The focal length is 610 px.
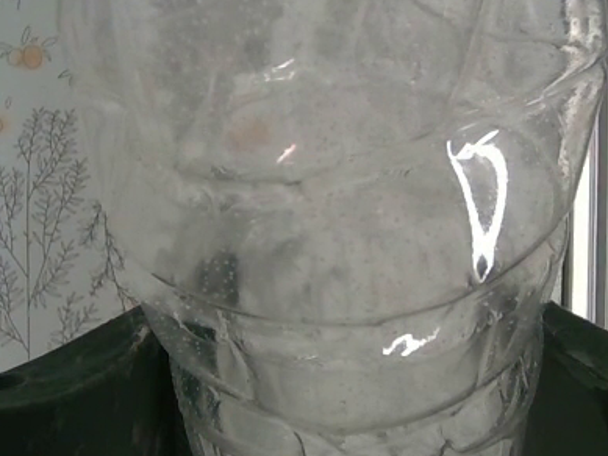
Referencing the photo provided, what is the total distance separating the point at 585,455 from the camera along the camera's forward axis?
3.14 inches

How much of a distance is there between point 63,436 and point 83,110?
11.79 inches

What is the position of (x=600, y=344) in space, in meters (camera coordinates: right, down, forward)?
(0.045, 0.018, 0.091)

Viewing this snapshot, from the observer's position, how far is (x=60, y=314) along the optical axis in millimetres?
344

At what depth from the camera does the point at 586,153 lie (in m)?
0.304

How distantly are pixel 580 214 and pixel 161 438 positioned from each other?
0.871ft

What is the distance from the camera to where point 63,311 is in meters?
0.344

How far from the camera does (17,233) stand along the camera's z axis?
34.6cm

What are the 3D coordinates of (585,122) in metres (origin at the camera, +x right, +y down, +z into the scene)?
(0.146, -0.055, 0.305)

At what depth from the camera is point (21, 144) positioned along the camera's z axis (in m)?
0.345

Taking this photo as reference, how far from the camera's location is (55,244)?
0.343 metres

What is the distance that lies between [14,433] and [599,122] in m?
0.311

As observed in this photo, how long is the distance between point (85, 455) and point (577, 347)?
6.9cm

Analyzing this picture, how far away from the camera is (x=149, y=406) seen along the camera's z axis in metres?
0.094

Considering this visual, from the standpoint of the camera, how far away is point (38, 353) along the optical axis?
34.6cm

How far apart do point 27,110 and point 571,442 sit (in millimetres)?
335

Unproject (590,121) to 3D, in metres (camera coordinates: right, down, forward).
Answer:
(0.149, -0.056, 0.304)
